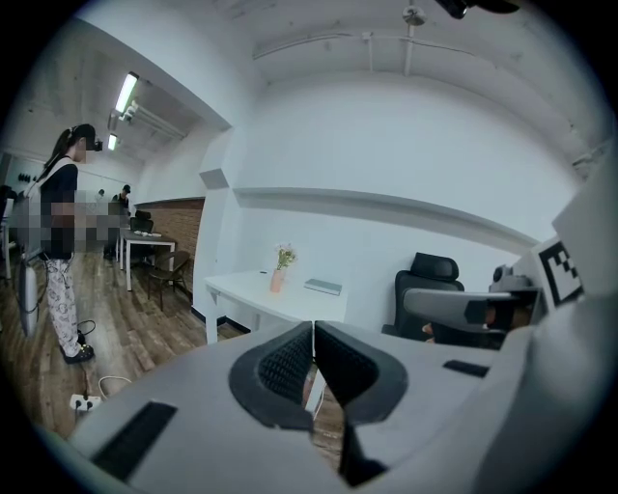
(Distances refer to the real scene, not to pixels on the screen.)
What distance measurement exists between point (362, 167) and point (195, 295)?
2.096 m

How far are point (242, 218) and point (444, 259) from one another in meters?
1.815

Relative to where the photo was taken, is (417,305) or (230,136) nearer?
(417,305)

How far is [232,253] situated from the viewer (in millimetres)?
1443

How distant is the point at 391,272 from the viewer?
100.0cm

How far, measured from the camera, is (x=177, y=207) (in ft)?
6.475

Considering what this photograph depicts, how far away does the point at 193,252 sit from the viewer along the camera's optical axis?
5.628 feet

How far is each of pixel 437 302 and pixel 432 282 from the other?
1.007 metres

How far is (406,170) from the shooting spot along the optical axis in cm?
85.8

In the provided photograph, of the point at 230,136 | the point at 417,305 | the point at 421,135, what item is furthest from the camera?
the point at 230,136

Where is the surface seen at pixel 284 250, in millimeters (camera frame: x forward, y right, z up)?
(809, -146, -24)

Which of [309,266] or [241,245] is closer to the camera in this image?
[309,266]

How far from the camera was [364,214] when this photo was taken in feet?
3.558

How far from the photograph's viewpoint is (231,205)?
134.8cm

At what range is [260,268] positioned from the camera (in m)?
1.335

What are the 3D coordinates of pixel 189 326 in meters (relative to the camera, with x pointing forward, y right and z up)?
(1.153, -1.265, -0.847)

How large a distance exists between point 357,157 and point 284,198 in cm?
71.9

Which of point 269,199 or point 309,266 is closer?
point 309,266

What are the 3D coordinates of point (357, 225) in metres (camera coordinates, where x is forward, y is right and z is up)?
(1.095, 0.369, 0.163)

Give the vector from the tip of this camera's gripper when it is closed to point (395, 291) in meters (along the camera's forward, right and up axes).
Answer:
(0.792, 0.581, -0.265)

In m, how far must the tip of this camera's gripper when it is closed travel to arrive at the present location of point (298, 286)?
0.943

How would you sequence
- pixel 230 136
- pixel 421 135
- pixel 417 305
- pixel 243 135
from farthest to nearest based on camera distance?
1. pixel 243 135
2. pixel 230 136
3. pixel 421 135
4. pixel 417 305

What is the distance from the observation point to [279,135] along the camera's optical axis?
1.194 meters

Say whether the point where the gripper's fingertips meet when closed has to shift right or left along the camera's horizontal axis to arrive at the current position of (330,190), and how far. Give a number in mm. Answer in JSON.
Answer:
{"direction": "right", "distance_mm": 145}

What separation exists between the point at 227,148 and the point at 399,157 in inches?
59.93

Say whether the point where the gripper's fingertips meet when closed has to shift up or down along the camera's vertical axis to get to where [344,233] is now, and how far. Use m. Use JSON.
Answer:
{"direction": "up", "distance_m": 0.149}

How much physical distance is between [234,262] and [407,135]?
1977 mm
